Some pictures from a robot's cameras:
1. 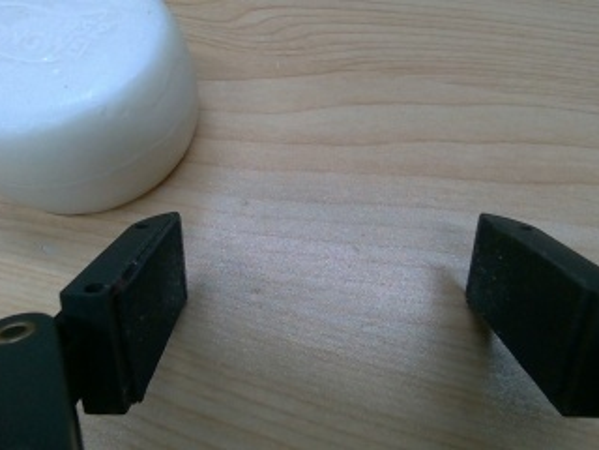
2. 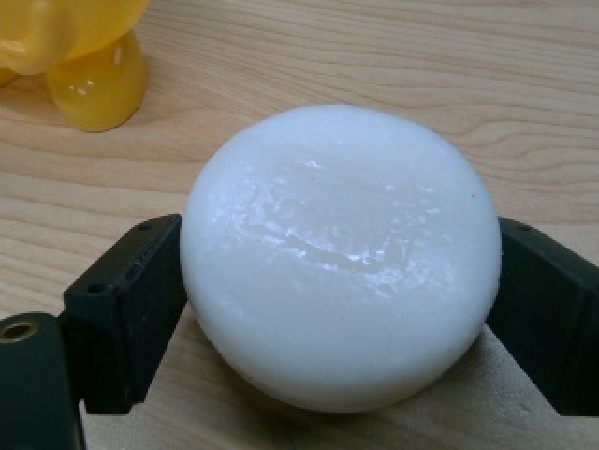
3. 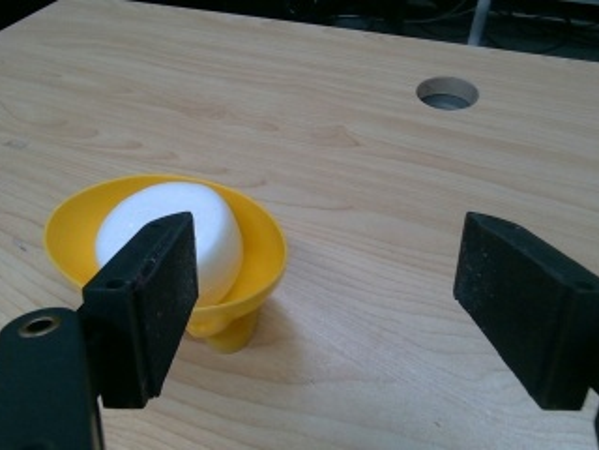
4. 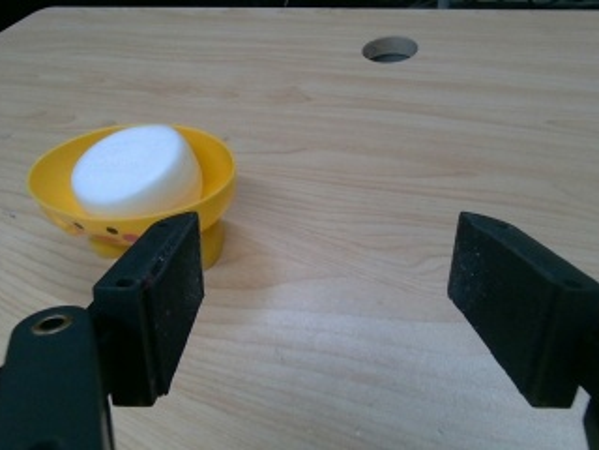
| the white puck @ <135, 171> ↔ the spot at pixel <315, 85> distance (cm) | 19.9 |
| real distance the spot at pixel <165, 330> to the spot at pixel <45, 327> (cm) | 2.0 |
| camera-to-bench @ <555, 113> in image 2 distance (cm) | 13.7 |
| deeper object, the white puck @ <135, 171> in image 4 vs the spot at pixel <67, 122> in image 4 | spot at pixel <67, 122> in image 4 |
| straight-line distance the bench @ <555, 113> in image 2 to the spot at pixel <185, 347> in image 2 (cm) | 13.8 |
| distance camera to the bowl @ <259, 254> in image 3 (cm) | 19.6 |
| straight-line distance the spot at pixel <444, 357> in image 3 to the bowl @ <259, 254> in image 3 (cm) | 10.3 |
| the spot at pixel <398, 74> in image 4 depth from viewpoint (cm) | 34.4 |
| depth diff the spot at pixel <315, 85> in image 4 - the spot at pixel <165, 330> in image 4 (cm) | 27.5 |
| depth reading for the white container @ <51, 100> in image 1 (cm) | 8.7 |
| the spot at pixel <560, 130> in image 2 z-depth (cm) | 13.3 |
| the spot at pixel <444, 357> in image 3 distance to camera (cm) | 19.9 |
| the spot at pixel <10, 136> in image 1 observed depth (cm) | 8.6 |
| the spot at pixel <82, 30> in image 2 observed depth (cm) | 10.4 |
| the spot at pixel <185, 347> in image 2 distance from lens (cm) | 10.3 |
